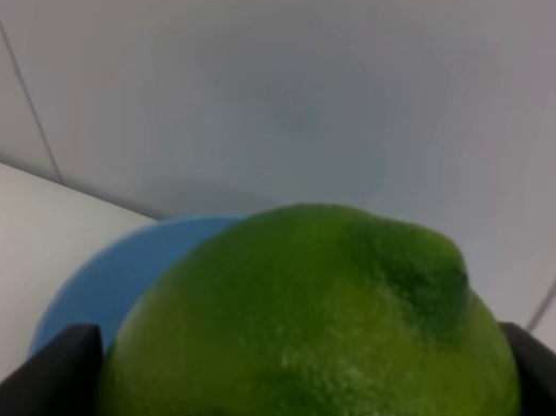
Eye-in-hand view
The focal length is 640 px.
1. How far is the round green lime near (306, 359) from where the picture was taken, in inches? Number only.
3.0
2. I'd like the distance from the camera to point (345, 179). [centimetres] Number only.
38.3
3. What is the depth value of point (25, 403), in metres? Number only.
0.088
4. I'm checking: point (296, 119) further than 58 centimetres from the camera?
No.
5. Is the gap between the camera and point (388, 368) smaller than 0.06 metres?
No.
